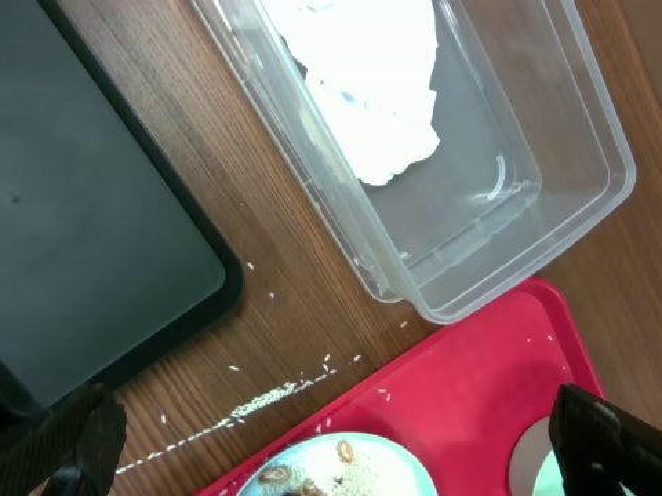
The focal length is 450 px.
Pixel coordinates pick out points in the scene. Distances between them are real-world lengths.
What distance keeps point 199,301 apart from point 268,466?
0.447ft

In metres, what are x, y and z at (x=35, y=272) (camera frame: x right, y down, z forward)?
(-0.193, 0.016, 0.293)

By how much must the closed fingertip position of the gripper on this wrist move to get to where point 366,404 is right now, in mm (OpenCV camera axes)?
(28, 94, 269)

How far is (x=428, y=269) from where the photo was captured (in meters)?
0.366

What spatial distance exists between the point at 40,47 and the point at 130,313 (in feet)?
0.597

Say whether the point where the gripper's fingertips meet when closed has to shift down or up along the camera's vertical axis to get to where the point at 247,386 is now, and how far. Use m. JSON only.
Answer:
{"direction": "down", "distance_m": 0.070}

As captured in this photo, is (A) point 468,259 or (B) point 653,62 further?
(B) point 653,62

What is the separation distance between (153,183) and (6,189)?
89 mm

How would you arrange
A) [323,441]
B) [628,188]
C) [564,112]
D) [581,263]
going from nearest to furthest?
[628,188], [564,112], [323,441], [581,263]

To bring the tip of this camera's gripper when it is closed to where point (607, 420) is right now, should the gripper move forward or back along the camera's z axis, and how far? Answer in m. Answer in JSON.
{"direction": "back", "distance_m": 0.020}

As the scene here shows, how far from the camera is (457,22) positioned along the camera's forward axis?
1.197ft

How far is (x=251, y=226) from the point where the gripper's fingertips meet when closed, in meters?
0.249

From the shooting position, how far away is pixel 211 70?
0.318 metres

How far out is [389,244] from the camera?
248mm

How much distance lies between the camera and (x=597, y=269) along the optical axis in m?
0.427

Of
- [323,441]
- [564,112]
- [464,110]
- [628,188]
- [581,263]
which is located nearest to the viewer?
[628,188]

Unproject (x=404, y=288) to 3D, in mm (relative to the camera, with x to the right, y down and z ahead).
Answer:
(43, 24, 261)

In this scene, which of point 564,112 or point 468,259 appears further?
point 468,259

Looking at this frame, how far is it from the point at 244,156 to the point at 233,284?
0.308 ft

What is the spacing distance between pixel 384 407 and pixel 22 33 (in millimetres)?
370

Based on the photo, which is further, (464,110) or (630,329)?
(630,329)

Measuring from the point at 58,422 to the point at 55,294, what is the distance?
0.851 ft

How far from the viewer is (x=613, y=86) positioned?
42.0cm

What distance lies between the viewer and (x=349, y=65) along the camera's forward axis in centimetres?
31.3

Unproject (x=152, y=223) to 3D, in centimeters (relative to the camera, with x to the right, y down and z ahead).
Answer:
(-12.3, -1.7, 31.0)

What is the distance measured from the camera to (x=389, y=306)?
0.367 metres

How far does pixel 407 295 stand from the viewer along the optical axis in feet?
0.856
